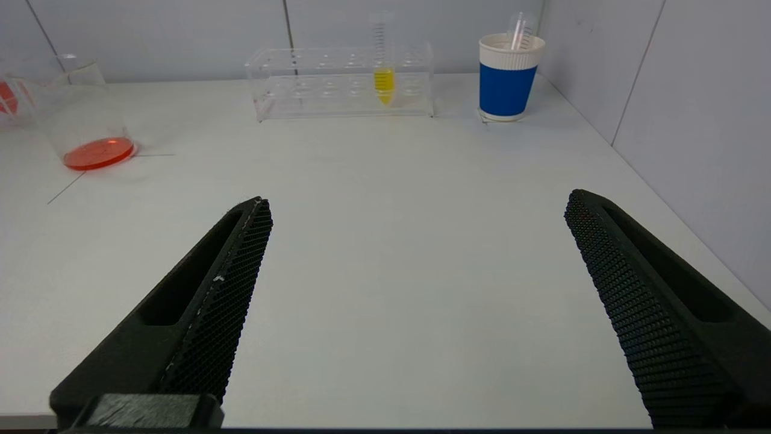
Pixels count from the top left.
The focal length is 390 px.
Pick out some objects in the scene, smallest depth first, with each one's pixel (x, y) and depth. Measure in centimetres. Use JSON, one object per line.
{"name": "clear plastic beaker", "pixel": [68, 97], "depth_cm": 38.9}
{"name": "blue paper cup", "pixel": [507, 75], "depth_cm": 45.9}
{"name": "clear test tube", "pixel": [384, 79], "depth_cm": 50.2}
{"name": "clear test tube rack", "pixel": [323, 82], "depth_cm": 62.4}

